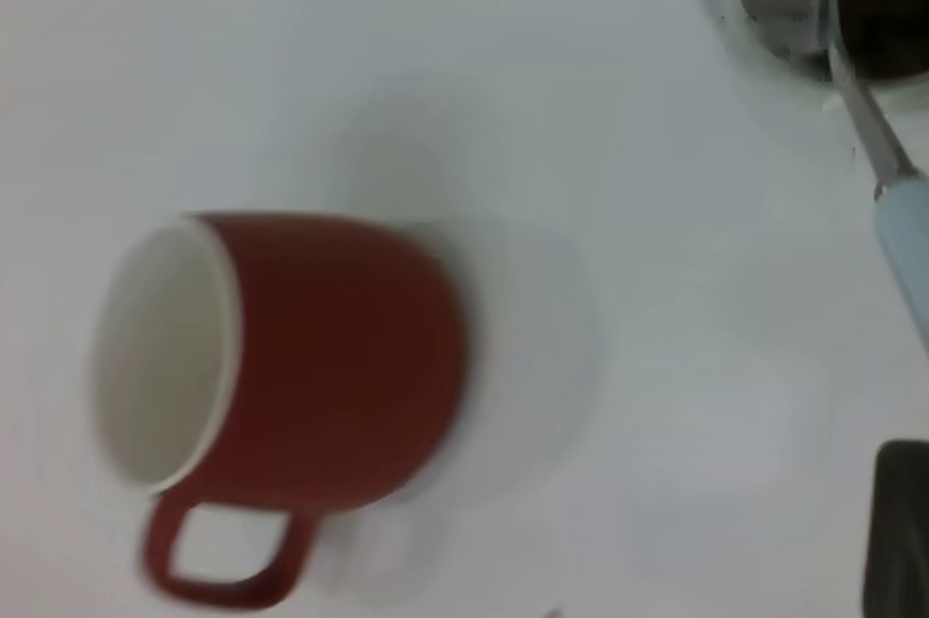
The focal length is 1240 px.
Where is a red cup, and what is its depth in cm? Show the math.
Position in the image: (279, 363)
Edge pixels: (95, 412), (455, 412)
Size in the image = 455 − 95 = 360 px
True size ≈ 10.7 cm
Depth = focal length × true size / size in the image = 1240 × 10.7 / 360 = 36.9 cm
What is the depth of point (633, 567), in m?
0.339
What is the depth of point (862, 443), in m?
0.300
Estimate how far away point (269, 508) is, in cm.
37.0
